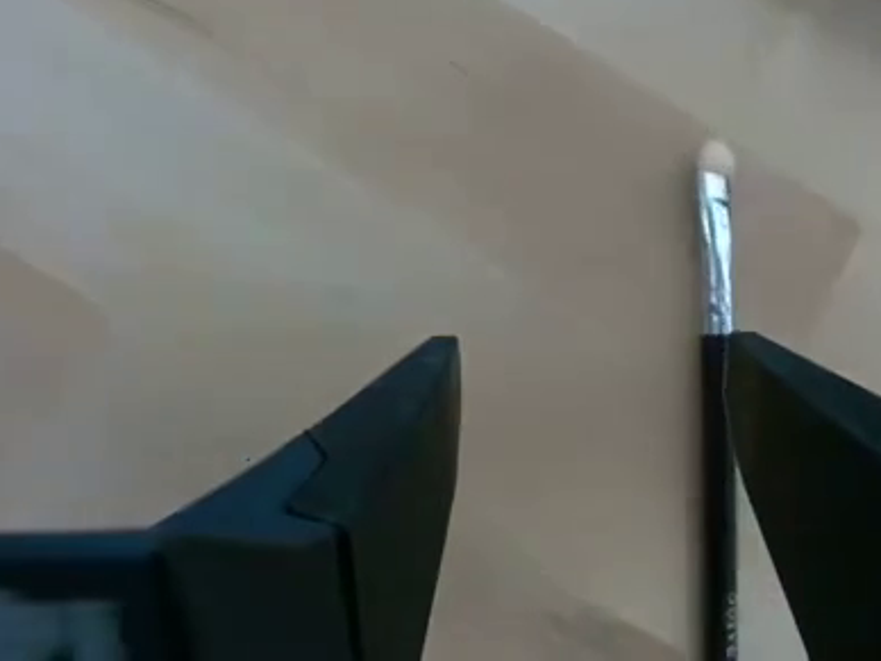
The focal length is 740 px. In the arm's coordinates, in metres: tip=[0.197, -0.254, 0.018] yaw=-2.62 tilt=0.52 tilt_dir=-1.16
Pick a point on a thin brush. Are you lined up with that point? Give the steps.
Thin brush: at (714, 162)
Going straight down, the gripper lands at: (582, 368)
Gap right in the picture ≈ 0.027 m
Gap up in the picture ≈ 0.040 m
Picture right, in the arm's axes = (cos(yaw), sin(yaw)) = (cos(-2.62), sin(-2.62)) = (-0.867, -0.498)
Picture up, in the arm's axes = (-sin(yaw), cos(yaw)) = (0.498, -0.867)
Move = gap right * picture right + gap up * picture up = 0.027 * (-0.867, -0.498) + 0.040 * (0.498, -0.867) = (-0.003, -0.048) m
New position = tip + move = (0.197, -0.254) + (-0.003, -0.048) = (0.194, -0.302) m
Distance to move = sqrt((-0.003)^2 + (-0.048)^2) = 0.048 m
Lined up (within 0.02 m)? 0.048 >= 0.02, so no
